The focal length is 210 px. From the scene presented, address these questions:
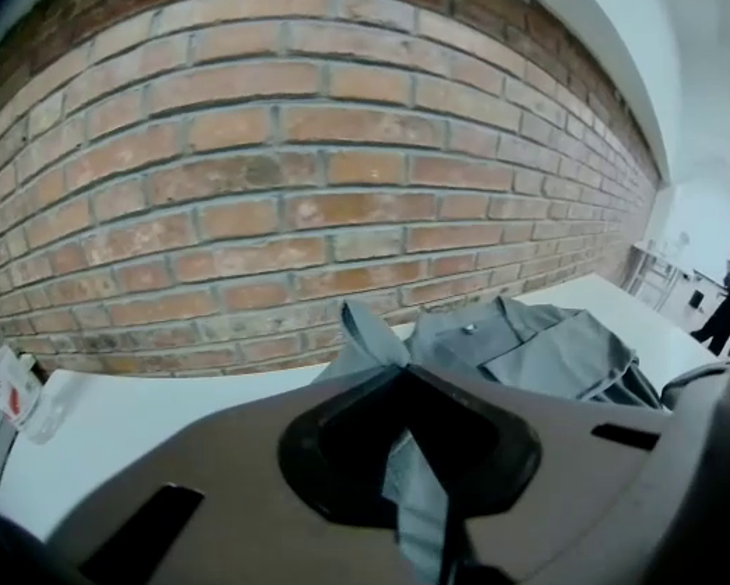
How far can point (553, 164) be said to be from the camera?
0.32 meters

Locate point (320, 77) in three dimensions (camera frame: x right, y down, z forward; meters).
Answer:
(-0.067, -0.261, 0.184)

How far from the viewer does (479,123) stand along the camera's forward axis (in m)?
0.25

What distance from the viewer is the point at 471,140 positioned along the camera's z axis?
0.870ft

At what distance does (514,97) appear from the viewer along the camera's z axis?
0.23 meters

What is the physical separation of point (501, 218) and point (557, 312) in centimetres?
24.5

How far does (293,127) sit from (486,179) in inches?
12.97

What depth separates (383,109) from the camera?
8.69 inches

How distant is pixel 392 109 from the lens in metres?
0.22

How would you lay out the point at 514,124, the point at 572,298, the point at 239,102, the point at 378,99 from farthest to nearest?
1. the point at 572,298
2. the point at 514,124
3. the point at 378,99
4. the point at 239,102

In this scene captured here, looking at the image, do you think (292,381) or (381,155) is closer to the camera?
(381,155)

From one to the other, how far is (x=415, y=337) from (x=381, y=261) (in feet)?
0.45

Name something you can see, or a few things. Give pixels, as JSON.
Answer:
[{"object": "grey cloth", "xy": [413, 500]}]

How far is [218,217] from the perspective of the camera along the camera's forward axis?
0.25 metres

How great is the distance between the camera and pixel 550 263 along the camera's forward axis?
513 millimetres

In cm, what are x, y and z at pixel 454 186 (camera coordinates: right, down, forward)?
(14.8, -17.9, 30.5)

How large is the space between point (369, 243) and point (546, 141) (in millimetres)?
463

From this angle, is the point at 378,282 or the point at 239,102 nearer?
the point at 239,102
